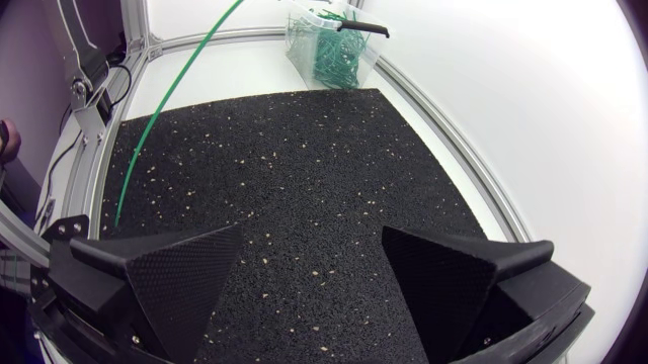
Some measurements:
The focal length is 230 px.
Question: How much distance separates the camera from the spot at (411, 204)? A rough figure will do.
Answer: 0.33 m

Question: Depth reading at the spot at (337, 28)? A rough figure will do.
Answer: 0.35 m

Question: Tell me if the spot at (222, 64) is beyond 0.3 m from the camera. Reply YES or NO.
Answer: YES

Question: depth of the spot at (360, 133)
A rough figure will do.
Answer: 0.41 m

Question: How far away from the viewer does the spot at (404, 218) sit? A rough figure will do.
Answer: 0.31 m

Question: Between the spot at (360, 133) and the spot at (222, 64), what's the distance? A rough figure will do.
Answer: 0.40 m

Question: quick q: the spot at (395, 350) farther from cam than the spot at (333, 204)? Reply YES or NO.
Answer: NO

